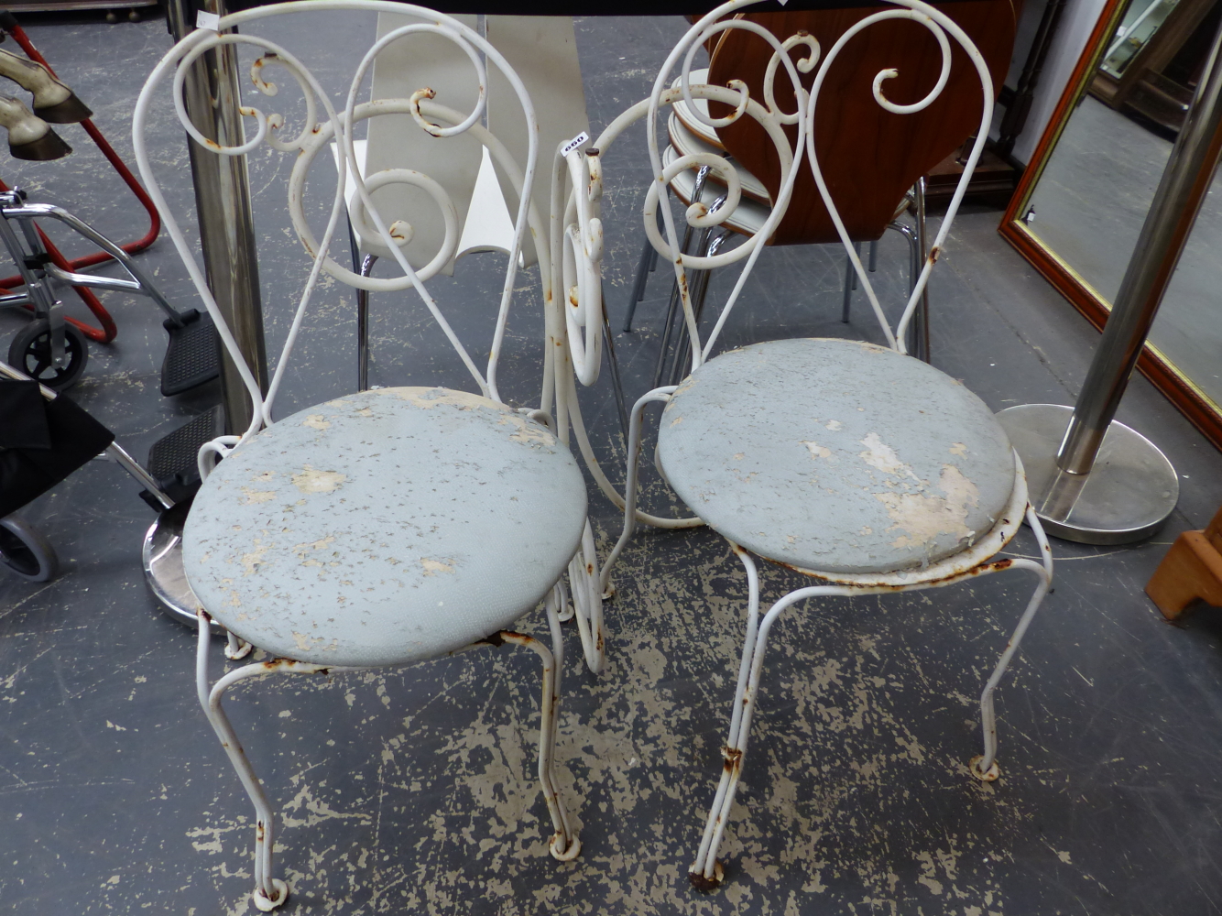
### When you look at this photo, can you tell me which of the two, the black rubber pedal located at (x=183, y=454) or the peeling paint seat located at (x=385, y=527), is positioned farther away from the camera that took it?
That's the black rubber pedal.

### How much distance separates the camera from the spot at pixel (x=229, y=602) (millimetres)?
Somewhere near 922 millimeters.

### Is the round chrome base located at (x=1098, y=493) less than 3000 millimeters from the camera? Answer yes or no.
yes

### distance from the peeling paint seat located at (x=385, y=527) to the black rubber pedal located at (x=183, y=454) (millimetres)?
Roughly 677 millimeters in a straight line.

